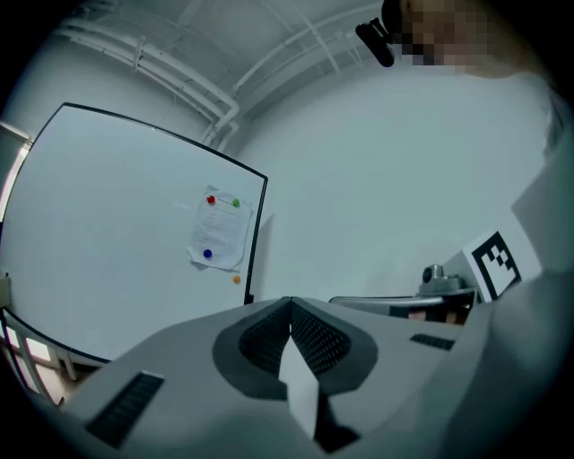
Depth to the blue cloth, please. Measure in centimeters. No blue cloth visible
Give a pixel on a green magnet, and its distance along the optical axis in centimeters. (x=237, y=203), 54.2 centimeters
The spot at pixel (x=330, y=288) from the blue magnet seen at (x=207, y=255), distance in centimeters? 48.5 centimeters
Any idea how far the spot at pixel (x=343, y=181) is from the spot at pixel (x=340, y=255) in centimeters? 35.9 centimeters
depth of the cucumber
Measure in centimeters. Not in view
